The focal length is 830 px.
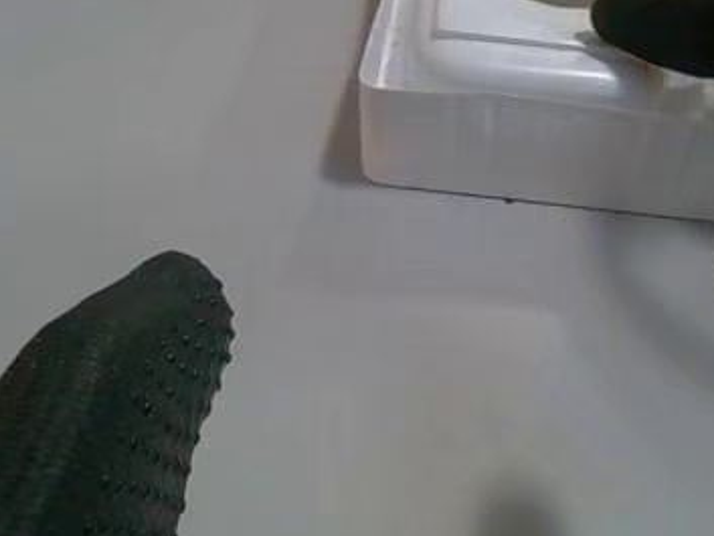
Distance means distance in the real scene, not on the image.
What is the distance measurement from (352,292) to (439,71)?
0.175ft

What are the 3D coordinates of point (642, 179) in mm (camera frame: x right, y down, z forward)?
(68, -21, 190)

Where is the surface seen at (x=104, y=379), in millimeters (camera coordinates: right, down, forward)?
(-21, 9, 71)

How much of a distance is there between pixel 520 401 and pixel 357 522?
0.134ft

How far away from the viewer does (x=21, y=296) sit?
17.2 cm

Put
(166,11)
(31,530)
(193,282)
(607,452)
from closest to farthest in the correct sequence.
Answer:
(31,530), (193,282), (607,452), (166,11)

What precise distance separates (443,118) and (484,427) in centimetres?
7.1

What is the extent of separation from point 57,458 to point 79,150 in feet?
0.501

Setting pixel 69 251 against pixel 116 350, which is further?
pixel 69 251

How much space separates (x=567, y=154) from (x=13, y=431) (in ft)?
0.487

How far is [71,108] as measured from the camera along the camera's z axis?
21.6 centimetres

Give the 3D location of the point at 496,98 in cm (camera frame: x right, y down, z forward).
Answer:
(3.1, -3.8, 18.0)

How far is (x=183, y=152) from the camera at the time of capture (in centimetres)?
20.6

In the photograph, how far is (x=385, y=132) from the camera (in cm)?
19.0

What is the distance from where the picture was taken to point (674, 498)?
0.485 feet

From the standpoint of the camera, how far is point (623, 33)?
17.5cm

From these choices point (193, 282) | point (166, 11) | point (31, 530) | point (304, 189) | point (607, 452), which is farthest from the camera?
point (166, 11)

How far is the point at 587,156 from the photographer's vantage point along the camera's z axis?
18.7cm

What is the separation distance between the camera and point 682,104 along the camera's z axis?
17.8 cm

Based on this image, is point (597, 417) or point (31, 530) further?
point (597, 417)

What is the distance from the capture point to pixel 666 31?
168mm

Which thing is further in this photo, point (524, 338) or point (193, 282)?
point (524, 338)
